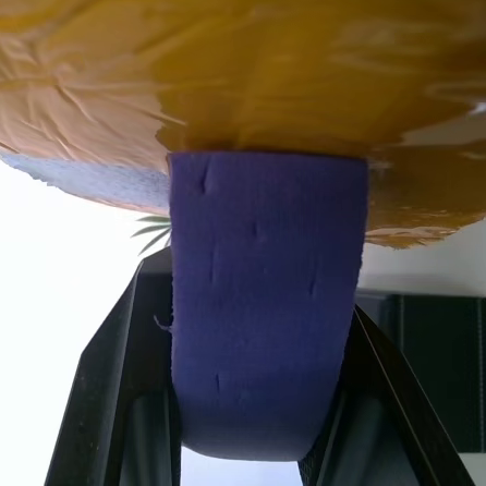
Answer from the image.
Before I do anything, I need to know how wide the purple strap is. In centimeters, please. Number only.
2.3
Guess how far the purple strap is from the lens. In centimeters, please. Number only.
5.4
